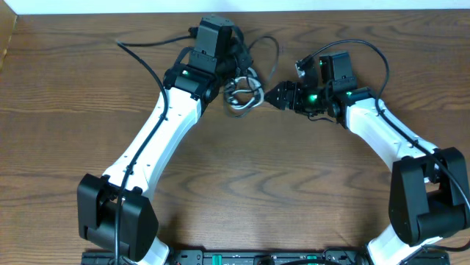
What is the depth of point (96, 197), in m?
0.423
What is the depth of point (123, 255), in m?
0.462
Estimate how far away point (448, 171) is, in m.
0.479
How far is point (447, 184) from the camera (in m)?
0.487
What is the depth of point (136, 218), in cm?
41.6
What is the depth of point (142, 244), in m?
0.458
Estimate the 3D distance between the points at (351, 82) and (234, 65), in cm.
24.1
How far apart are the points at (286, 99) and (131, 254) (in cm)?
47.5
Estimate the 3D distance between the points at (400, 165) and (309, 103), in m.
0.328
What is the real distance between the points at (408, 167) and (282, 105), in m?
0.361
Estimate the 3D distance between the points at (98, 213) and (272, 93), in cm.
49.3
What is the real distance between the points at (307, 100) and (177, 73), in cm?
33.9
